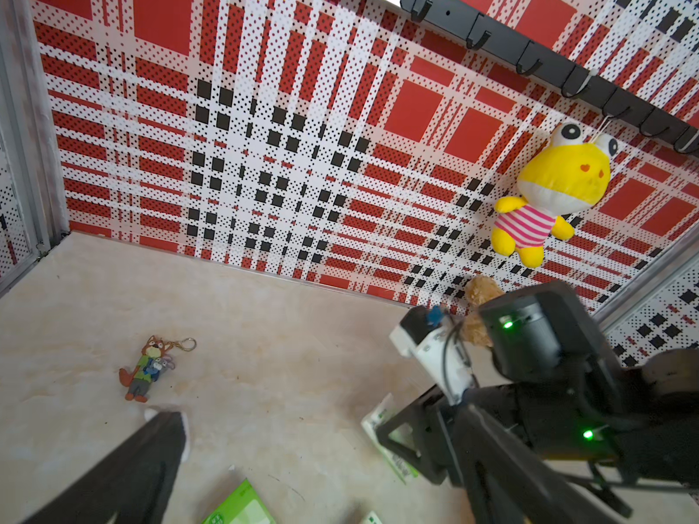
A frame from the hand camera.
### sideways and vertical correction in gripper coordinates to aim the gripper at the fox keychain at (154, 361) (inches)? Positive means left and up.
[7.9, -7.2]

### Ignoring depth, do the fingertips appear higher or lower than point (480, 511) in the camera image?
higher

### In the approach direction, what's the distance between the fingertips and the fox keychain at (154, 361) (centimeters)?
21.0

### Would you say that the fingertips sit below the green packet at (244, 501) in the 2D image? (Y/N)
N

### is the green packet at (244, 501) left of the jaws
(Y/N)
Y

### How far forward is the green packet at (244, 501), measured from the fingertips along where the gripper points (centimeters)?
9.1

